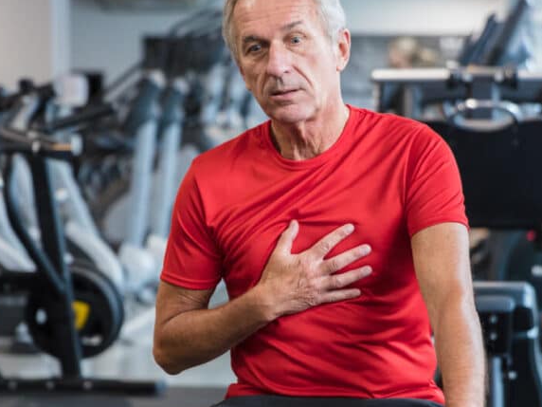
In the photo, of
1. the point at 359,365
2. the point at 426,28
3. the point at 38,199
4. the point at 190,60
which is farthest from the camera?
the point at 426,28

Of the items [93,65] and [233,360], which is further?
[93,65]

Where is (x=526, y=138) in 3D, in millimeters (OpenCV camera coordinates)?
(692, -177, 2939)

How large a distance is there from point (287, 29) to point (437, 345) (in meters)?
0.55

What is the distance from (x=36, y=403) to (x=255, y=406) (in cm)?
289

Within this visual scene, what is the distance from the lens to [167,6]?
47.8 ft

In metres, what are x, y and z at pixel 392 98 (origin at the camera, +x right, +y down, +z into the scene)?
(0.39, -0.34, 3.52)

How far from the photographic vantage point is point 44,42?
8.86 meters

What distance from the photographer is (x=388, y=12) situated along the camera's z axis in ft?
46.0

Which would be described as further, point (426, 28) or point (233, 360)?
point (426, 28)

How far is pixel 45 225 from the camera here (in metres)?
4.48

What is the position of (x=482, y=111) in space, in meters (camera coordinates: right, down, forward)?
(0.75, -0.32, 3.82)

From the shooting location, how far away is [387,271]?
1.70 metres

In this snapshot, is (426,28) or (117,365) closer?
(117,365)

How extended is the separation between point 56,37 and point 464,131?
21.3ft

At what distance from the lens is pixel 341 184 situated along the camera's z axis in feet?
5.71

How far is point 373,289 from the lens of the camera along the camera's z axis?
1.70m

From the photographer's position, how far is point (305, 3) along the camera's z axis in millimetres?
1750

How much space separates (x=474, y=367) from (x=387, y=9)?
12.8 m

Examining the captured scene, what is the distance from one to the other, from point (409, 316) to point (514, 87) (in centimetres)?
178

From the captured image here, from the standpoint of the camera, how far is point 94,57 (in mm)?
14553

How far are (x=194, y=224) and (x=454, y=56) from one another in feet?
39.8

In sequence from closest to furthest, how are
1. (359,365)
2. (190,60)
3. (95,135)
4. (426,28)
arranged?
1. (359,365)
2. (95,135)
3. (190,60)
4. (426,28)
